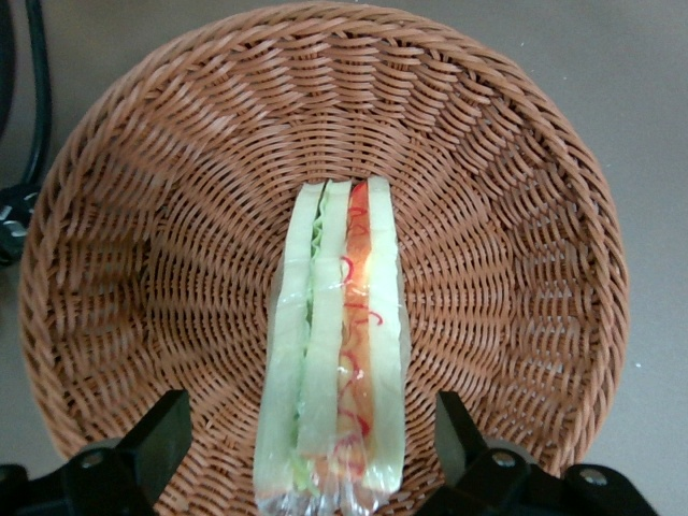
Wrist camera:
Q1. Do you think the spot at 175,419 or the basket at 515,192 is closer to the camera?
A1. The spot at 175,419

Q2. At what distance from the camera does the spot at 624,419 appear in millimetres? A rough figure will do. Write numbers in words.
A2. Two hundred sixty-nine millimetres

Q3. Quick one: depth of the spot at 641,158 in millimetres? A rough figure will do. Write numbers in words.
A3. Two hundred fifty-eight millimetres

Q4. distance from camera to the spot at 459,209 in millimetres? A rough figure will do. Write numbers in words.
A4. Two hundred thirty-nine millimetres

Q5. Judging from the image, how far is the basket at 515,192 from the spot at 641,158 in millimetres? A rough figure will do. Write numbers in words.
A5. One hundred one millimetres

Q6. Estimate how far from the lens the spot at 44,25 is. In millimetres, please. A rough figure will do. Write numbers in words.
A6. Two hundred thirty-nine millimetres

